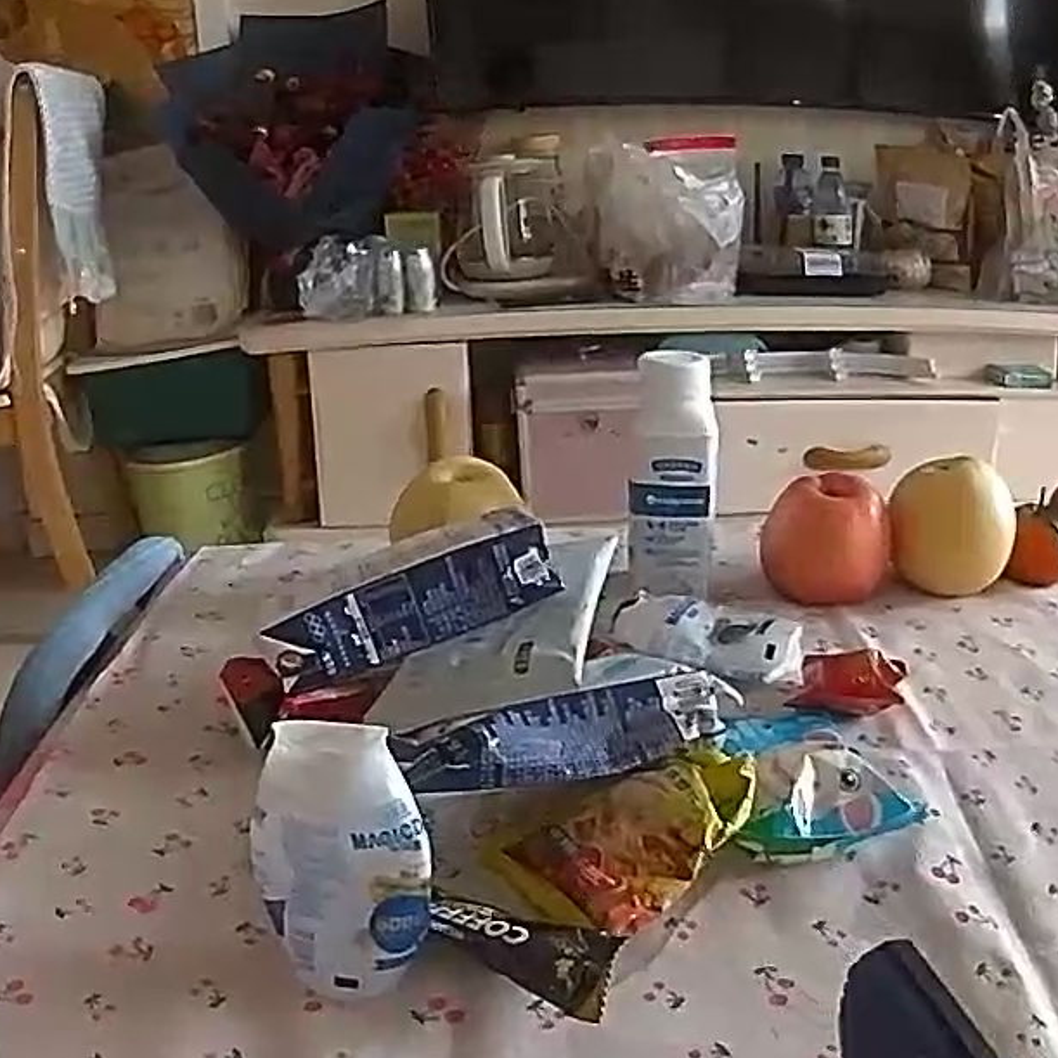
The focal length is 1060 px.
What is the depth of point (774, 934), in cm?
34.5
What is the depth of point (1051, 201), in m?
1.363
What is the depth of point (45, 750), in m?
0.508
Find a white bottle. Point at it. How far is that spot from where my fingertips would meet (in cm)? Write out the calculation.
Where the fingertips would meet: pixel (410, 942), depth ≈ 13.1 cm
White bottle: pixel (336, 812), depth ≈ 31.3 cm
Forward = object depth − fingertip depth = 31.3 − 13.1 = 18.2 cm
Right of the fingertips ≈ -2.2 cm
Down from the fingertips ≈ 0.9 cm
Total distance = √(forward² + right² + down²) = √(18.2² + (-2.2)² + 0.9²) = 18.4 cm
